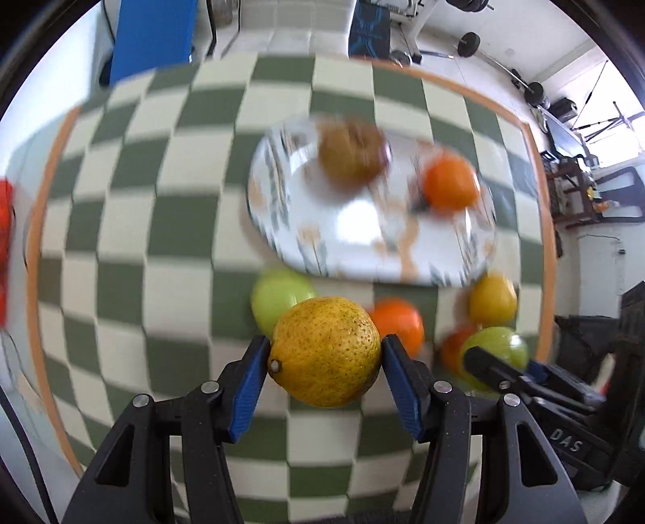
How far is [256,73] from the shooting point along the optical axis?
0.756 feet

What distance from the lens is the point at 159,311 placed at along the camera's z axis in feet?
0.69

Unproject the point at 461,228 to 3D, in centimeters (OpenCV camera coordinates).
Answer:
(15.9, -5.3, 25.2)

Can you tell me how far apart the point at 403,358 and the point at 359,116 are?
0.883 feet

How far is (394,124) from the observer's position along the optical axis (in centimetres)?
25.4

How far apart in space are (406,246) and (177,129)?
0.29 metres

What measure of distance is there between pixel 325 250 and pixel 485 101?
0.41m

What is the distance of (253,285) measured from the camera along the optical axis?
226 millimetres

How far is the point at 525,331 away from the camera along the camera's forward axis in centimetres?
27.9

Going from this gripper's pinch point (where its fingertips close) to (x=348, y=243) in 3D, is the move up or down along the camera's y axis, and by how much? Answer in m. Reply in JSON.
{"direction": "up", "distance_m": 0.063}

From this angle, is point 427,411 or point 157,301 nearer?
point 427,411

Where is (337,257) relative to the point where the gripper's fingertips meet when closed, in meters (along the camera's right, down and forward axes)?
(0.012, -0.050, 0.092)

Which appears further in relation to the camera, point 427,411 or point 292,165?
point 292,165

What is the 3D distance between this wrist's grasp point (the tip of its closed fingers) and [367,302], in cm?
12.0

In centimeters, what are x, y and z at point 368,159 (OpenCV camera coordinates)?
(3.5, -9.2, 18.1)

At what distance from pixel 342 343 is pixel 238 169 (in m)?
0.21

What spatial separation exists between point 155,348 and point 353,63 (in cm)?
43.5

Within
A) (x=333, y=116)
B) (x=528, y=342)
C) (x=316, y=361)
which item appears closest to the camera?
(x=316, y=361)

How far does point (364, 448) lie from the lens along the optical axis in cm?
23.8

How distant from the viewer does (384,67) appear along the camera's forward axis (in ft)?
0.84

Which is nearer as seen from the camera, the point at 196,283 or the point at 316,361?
the point at 316,361

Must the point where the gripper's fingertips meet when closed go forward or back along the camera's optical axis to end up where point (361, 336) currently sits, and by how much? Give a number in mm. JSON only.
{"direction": "back", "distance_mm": 30}

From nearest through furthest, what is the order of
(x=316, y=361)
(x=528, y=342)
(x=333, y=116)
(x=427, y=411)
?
(x=427, y=411)
(x=316, y=361)
(x=333, y=116)
(x=528, y=342)

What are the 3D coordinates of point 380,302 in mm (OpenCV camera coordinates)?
(56, 29, 244)

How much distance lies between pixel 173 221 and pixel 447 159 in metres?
0.29

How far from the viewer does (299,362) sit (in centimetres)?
9.3

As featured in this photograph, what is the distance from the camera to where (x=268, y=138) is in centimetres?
20.3
